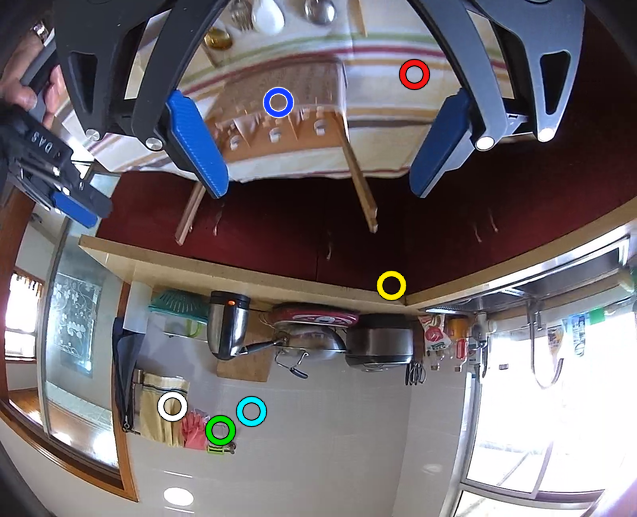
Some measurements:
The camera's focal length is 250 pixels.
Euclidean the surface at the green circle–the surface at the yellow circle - 41.2 in.
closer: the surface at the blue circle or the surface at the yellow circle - The surface at the blue circle.
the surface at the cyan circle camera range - 40.0 in.
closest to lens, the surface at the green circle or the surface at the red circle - The surface at the red circle.
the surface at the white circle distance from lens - 31.8 in.
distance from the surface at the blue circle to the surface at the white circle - 46.6 in.
